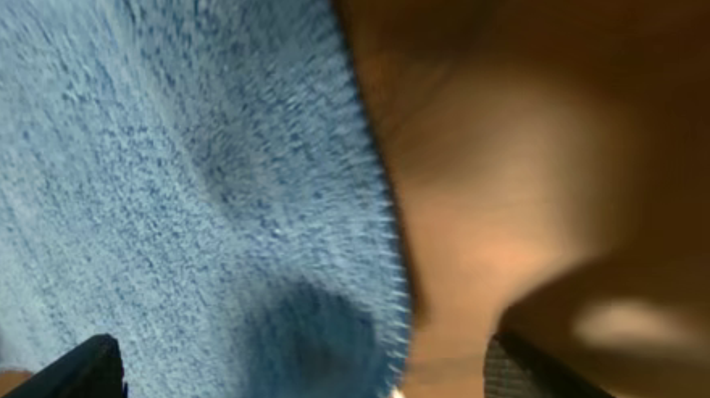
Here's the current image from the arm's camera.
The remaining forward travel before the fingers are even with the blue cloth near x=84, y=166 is 44 millimeters.
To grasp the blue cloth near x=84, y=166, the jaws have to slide left.
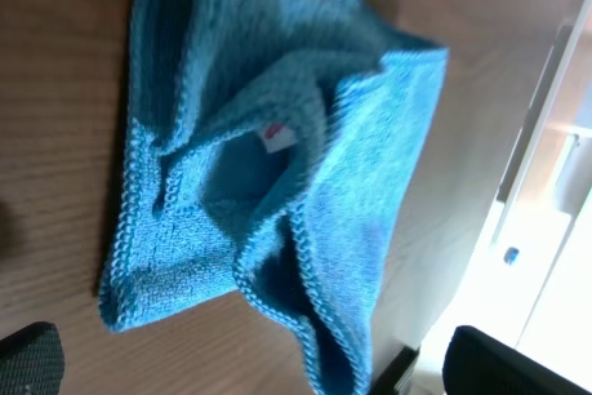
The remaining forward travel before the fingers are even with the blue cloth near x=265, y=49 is 50 millimeters.
